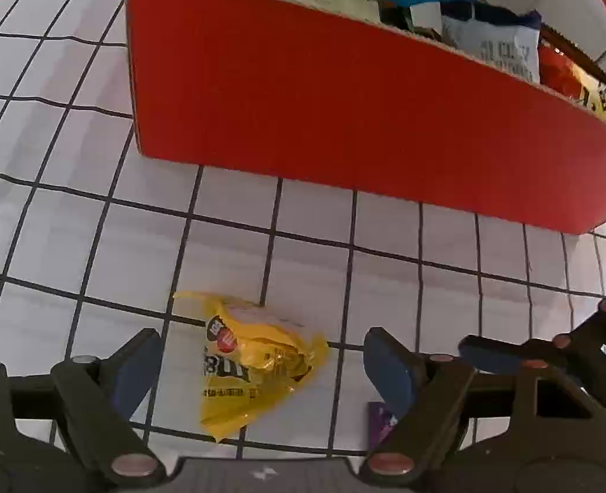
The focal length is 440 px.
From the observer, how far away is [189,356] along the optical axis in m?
0.170

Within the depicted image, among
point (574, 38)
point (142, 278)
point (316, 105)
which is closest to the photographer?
point (316, 105)

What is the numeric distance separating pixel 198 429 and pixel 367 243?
0.379 feet

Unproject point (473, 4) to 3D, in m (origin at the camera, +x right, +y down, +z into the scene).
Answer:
(0.091, -0.123, 0.189)

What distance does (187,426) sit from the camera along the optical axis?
0.526 feet

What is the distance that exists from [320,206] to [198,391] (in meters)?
0.103

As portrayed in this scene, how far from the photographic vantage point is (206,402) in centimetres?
14.8

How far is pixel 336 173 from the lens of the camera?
0.202 m

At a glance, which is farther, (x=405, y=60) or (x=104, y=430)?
(x=405, y=60)

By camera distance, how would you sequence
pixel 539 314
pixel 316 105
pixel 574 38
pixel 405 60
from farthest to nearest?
1. pixel 574 38
2. pixel 539 314
3. pixel 316 105
4. pixel 405 60

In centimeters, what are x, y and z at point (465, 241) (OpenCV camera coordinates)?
(8.9, -0.2, 22.8)

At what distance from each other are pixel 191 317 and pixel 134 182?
68mm

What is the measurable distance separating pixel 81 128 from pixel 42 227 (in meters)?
0.055

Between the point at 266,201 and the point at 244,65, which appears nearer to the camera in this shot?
the point at 244,65

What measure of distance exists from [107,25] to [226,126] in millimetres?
127

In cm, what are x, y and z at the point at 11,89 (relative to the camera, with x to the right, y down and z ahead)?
(-15.5, -8.4, 18.5)

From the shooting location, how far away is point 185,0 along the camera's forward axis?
0.105 metres

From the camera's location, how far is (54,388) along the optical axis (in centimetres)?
7.8

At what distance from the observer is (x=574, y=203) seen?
209 mm

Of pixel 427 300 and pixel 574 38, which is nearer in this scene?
pixel 427 300

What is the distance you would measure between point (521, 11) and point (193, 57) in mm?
324

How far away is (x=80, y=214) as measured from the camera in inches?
6.94

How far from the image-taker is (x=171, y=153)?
190mm
